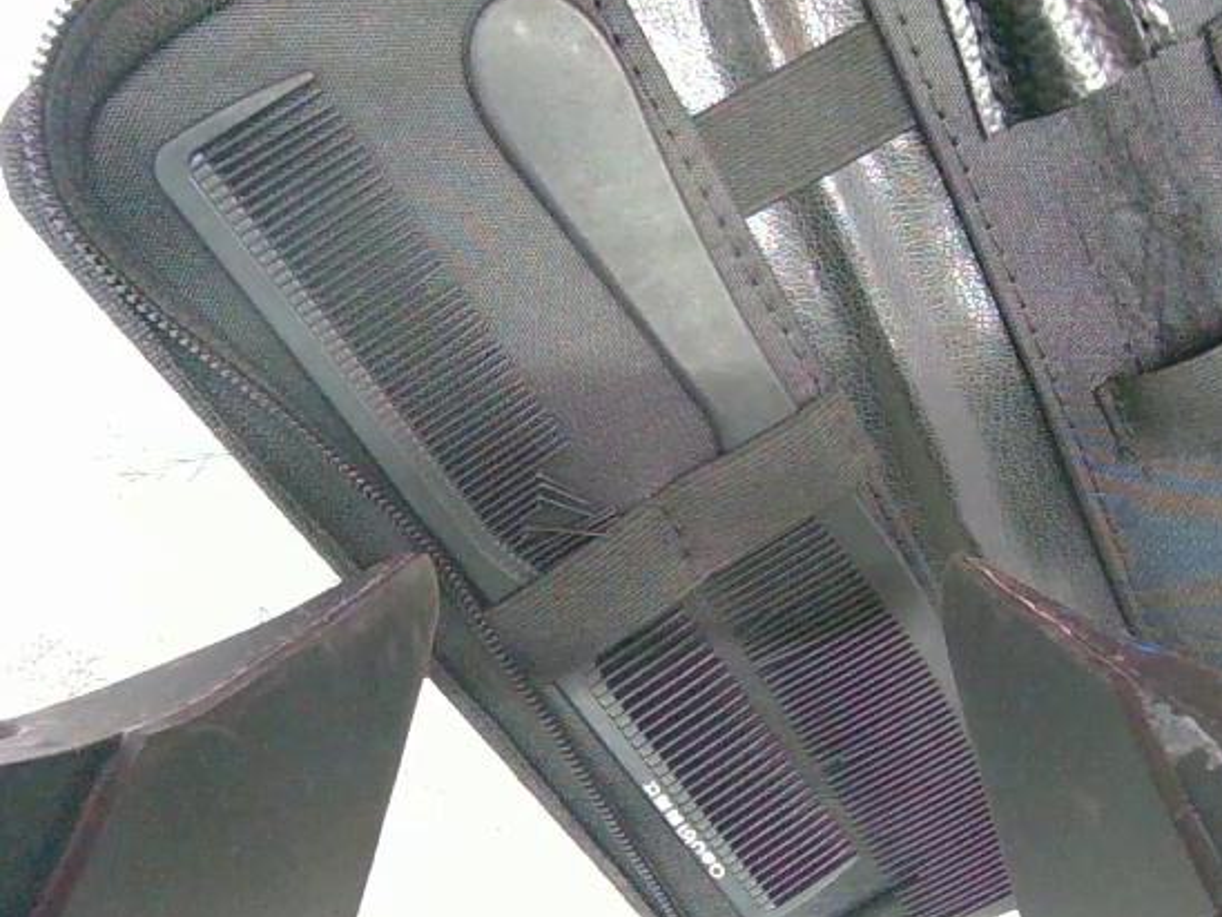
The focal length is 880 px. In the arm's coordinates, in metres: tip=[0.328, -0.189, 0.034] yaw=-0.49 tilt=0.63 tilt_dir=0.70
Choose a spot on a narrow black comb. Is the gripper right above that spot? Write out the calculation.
Narrow black comb: at (870, 710)
Spot straight below the gripper: (676, 560)
Error right in the picture ≈ 0.040 m
Error up in the picture ≈ -0.037 m
Picture right, in the arm's axes = (cos(yaw), sin(yaw)) = (cos(-0.49), sin(-0.49)) = (0.882, -0.471)
Picture up, in the arm's axes = (-sin(yaw), cos(yaw)) = (0.471, 0.882)
Move = error right × picture right + error up × picture up = 0.040 × (0.882, -0.471) + (-0.037) × (0.471, 0.882) = (0.018, -0.051) m
Goal = tip + move = (0.328, -0.189) + (0.018, -0.051) = (0.346, -0.240) m
Length of the move = √(0.018² + (-0.051)²) = 0.054 m
Lined up (within 0.02 m)? 0.054 ≥ 0.02, so no
